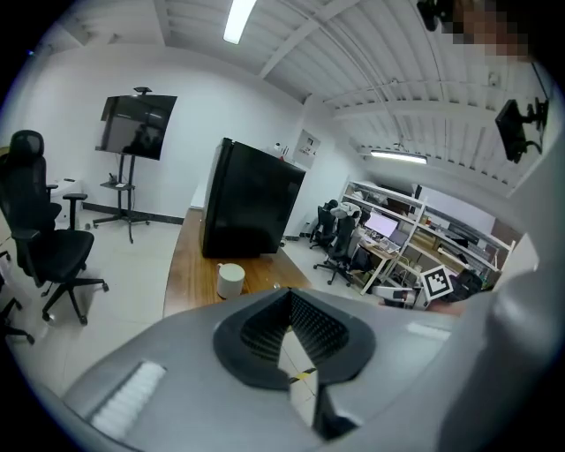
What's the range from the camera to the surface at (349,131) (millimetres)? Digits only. 2641
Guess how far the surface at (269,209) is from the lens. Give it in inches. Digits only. 23.1
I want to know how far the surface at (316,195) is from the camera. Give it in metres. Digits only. 2.890
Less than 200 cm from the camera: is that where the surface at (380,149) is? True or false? False
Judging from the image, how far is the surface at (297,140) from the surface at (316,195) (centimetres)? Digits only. 123.1
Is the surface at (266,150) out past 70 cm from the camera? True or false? True
